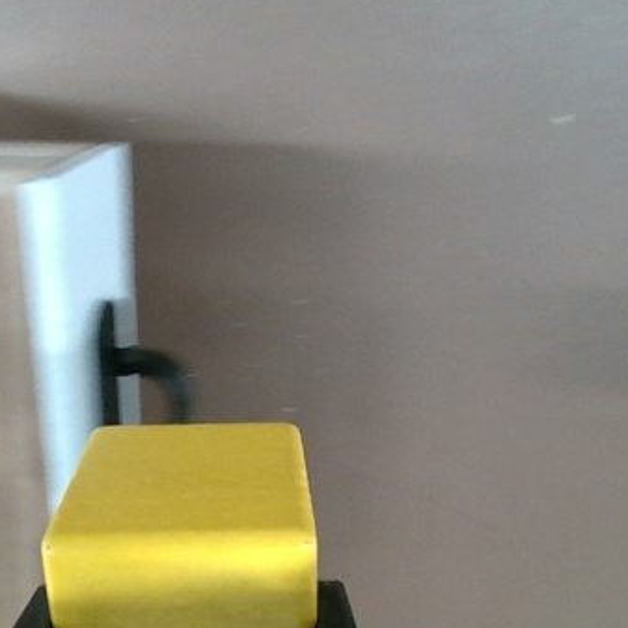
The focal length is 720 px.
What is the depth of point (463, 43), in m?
0.35
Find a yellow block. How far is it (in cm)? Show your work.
Pixel: (181, 537)
Edges: (47, 584), (315, 584)
Span in pixels = 315 - 47 = 268 px
Physical span ≈ 5.1 cm
Depth = focal length × physical span / span in pixels = 720 × 5.1 / 268 = 13.7 cm
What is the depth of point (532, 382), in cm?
41.7
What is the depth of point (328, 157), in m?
0.39
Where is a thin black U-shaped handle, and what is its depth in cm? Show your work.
Pixel: (118, 360)
Edges: (99, 365), (175, 360)
Span in pixels = √((175 - 99)² + (365 - 360)²) = 76 px
Physical span ≈ 2.9 cm
Depth = focal length × physical span / span in pixels = 720 × 2.9 / 76 = 27.5 cm
